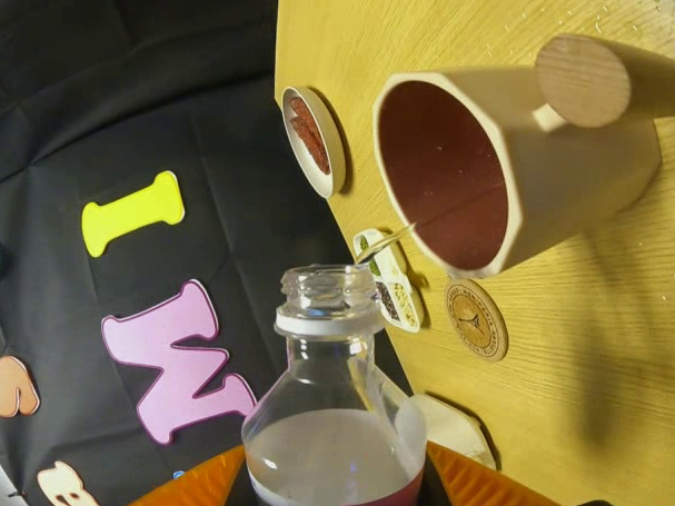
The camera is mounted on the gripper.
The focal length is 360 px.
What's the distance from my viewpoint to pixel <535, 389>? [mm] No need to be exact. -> Looks like 253 mm.
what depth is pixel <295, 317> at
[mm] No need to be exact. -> Roughly 100 mm from the viewpoint.
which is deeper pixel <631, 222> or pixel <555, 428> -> My answer is pixel <555, 428>.
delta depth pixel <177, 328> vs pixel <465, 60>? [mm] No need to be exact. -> The gap is 561 mm.
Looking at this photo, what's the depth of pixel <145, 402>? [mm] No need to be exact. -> It's about 693 mm away.
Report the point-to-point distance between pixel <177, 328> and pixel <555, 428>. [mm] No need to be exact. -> Around 756 mm.
